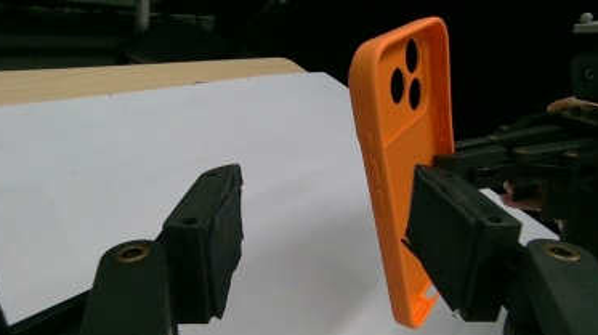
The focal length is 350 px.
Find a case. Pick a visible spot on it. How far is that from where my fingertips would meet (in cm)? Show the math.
Where the fingertips would meet: pixel (335, 212), depth ≈ 11.2 cm
Case: pixel (401, 145), depth ≈ 17.1 cm
Ahead = object depth − fingertip depth = 17.1 − 11.2 = 5.9 cm
Right of the fingertips ≈ 3.8 cm
Down from the fingertips ≈ -3.0 cm
Total distance = √(ahead² + right² + down²) = √(5.9² + 3.8² + (-3.0)²) = 7.6 cm
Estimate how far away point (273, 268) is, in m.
0.291
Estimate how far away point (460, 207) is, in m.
0.081
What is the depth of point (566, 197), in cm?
20.8
